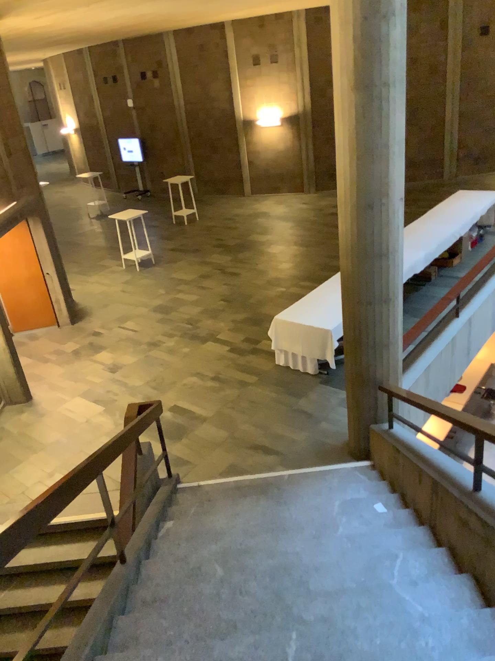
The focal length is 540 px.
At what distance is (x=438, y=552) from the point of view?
3.25 m

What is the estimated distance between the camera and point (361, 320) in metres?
4.74

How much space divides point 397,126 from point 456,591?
3142mm

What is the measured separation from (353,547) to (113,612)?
1.48 meters

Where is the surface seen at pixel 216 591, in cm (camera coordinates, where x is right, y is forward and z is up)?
(-17, 311, -153)

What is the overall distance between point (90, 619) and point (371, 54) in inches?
155

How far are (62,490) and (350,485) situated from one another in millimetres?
2871

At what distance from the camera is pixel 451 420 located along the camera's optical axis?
316 centimetres

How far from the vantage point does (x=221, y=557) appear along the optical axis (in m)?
3.52

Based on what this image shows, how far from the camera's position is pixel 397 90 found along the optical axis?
4.00 metres

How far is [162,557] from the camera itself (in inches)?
143

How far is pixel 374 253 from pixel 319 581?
2568 mm

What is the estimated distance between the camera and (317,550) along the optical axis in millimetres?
3441

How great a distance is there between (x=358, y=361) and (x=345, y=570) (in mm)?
2142

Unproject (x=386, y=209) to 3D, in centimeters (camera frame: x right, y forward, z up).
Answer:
(112, 436, 91)

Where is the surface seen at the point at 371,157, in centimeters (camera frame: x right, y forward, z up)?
(96, 417, 127)

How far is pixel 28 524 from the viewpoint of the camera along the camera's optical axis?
2094mm

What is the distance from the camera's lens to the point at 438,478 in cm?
332
